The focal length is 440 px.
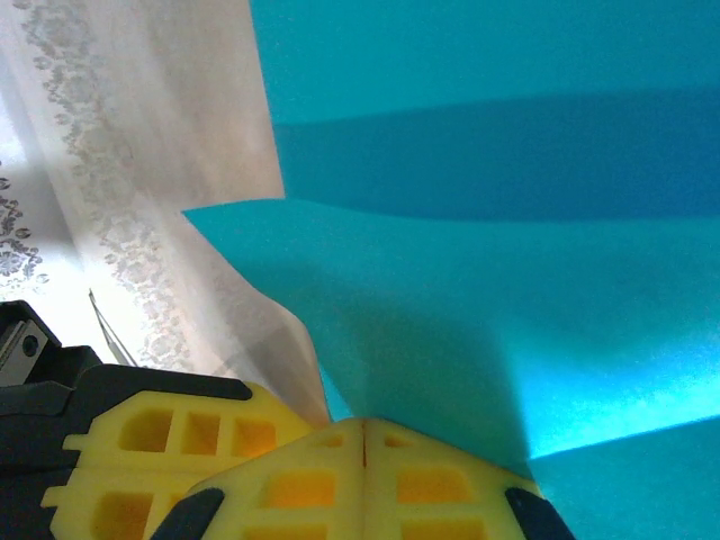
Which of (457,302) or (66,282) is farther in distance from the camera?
(66,282)

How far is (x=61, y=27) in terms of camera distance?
46.8cm

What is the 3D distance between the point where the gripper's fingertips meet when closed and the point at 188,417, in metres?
0.042

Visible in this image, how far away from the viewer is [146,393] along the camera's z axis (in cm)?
10.5

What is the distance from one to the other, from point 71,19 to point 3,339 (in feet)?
1.664

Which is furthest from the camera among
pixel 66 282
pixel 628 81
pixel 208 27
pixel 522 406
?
pixel 66 282

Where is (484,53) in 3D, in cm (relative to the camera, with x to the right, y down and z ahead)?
(1.5, -2.6, 5.2)

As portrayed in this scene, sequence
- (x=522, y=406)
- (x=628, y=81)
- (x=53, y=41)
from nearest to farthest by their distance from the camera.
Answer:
(x=628, y=81) < (x=522, y=406) < (x=53, y=41)

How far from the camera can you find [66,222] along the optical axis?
0.528 metres

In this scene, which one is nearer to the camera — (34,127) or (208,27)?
(208,27)

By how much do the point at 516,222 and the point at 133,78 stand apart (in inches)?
5.62

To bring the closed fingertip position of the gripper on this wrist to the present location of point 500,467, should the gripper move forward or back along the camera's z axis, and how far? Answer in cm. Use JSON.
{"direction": "back", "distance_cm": 2.4}

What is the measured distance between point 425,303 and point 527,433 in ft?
0.080

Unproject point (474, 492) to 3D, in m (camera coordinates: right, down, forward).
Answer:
(0.016, 0.031, 0.063)

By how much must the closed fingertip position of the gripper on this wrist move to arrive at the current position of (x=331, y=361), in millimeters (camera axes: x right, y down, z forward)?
(-7, -16, 5)

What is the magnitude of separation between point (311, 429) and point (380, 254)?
0.058 metres

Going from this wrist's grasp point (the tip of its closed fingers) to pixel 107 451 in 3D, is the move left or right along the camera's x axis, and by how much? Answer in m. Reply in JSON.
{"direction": "left", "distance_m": 0.053}

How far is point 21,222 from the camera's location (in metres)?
0.511

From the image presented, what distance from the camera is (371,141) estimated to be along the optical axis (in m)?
0.068

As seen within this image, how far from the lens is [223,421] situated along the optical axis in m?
0.105

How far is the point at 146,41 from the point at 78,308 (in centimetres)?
55.3

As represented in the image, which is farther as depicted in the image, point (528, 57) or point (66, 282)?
point (66, 282)

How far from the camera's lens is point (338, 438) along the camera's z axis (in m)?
0.081

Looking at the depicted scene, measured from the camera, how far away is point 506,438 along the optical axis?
0.068 m

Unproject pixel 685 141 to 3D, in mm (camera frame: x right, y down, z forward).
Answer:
(31, -13, 41)

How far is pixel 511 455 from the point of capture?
6.9 cm

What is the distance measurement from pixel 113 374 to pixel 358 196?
76 mm
